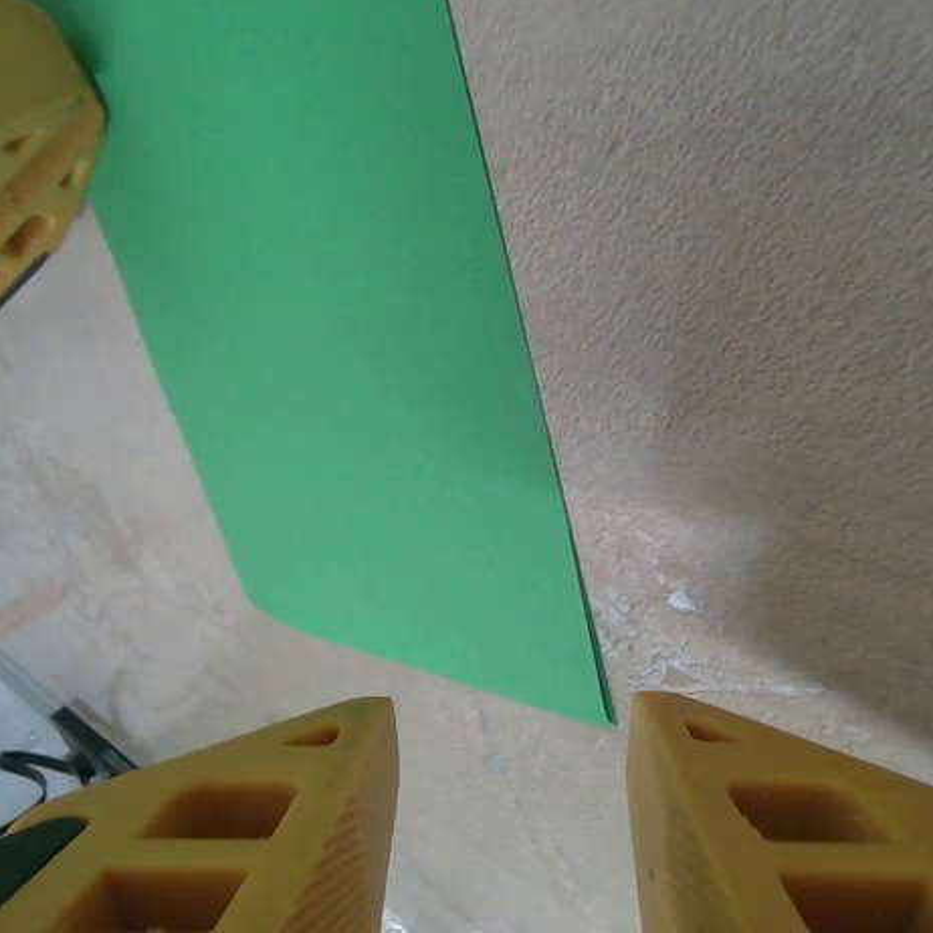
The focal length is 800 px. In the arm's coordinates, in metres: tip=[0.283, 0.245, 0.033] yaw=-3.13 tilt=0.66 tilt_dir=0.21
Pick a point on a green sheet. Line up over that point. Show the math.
Green sheet: pixel (293, 196)
Spot straight below the gripper: (626, 609)
Gap right in the picture: about -0.057 m
Gap up in the picture: about 0.047 m
Picture right, in the arm's axes = (cos(yaw), sin(yaw)) = (cos(-3.13), sin(-3.13)) = (-1.000, -0.012)
Picture up, in the arm's axes = (-sin(yaw), cos(yaw)) = (0.012, -1.000)
Move = gap right * picture right + gap up * picture up = -0.057 * (-1.000, -0.012) + 0.047 * (0.012, -1.000) = (0.058, -0.046) m
New position = tip + move = (0.283, 0.245) + (0.058, -0.046) = (0.341, 0.199) m
Distance to move = sqrt(0.058^2 + (-0.046)^2) = 0.074 m
Lined up to begin with (within 0.02 m)? 0.074 >= 0.02, so no
